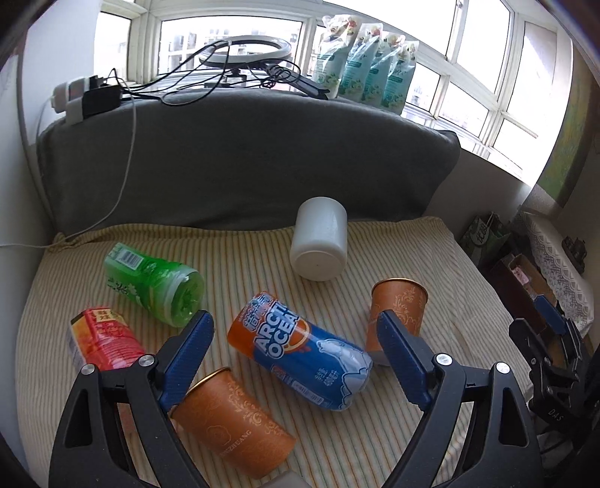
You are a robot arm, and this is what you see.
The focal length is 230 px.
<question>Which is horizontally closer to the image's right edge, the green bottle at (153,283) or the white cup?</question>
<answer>the white cup</answer>
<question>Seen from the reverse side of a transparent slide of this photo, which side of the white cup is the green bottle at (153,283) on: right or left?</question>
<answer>right</answer>
